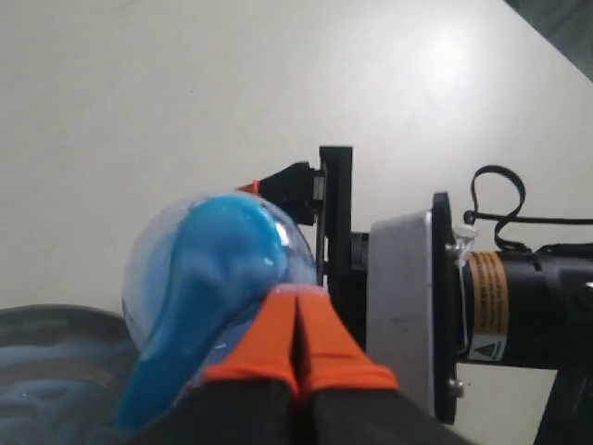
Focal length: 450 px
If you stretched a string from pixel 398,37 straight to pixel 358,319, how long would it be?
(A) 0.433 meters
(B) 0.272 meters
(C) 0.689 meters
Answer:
A
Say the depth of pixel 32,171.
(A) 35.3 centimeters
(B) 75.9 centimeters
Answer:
A
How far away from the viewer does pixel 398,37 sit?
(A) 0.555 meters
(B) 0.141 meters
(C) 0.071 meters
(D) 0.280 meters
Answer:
A
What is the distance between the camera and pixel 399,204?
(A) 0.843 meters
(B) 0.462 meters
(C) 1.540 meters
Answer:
B
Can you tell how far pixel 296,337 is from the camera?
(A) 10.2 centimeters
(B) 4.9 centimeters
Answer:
A
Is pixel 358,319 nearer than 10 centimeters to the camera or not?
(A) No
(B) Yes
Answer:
A
